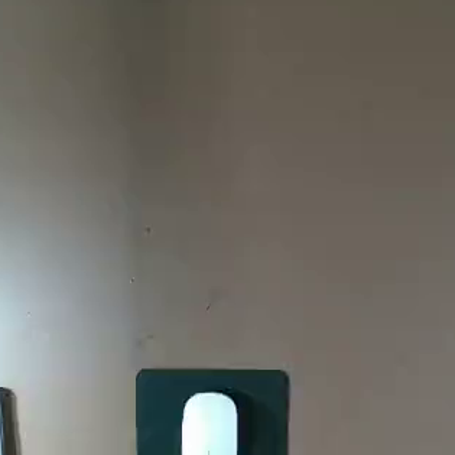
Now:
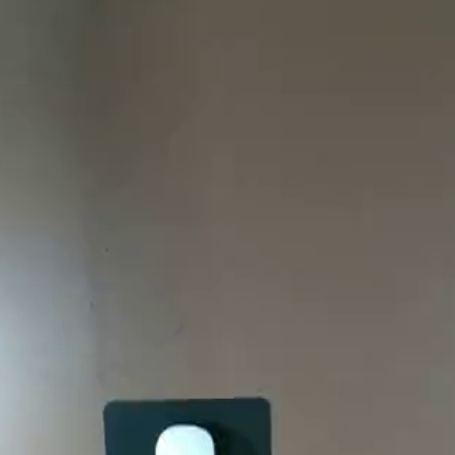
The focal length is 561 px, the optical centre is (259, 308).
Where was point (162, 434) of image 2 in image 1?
[190, 400]
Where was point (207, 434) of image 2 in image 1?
[231, 401]
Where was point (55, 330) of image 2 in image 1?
[95, 300]
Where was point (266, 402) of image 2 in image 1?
[285, 375]
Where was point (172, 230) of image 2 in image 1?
[207, 213]
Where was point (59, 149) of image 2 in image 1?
[107, 135]
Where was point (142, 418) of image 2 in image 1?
[171, 385]
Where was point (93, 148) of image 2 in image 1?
[138, 135]
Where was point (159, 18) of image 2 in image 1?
[204, 19]
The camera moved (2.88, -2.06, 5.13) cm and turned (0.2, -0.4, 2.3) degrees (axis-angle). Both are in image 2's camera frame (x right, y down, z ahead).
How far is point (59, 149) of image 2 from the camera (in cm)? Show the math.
In image 1: (107, 135)
Lens distortion: small
Corrected for the turn = (107, 135) rotated by (-0.2, 0.4, -2.3) degrees = (105, 144)
Disparity in x = 105 − 59 = 46 px
Pixels from centre = 105 − 259 = -154 px
Depth = (focal length × move right − pixels from centre × move ahead) ÷ disparity = (561 × 2.88 − (-154) × 5.13) ÷ 46 = (1615.68 − (-790.02)) ÷ 46 = 2405.7 ÷ 46 = 52.3 cm
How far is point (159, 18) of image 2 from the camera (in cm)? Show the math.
In image 1: (204, 19)
Lens distortion: small
Corrected for the turn = (204, 19) rotated by (-0.2, 0.4, -2.3) degrees = (197, 24)
Disparity in x = 197 − 159 = 38 px
Pixels from centre = 197 − 259 = -62 px
Depth = (focal length × move right − pixels from centre × move ahead) ÷ disparity = (561 × 2.88 − (-62) × 5.13) ÷ 38 = (1615.68 − (-318.06)) ÷ 38 = 1933.74 ÷ 38 = 50.9 cm
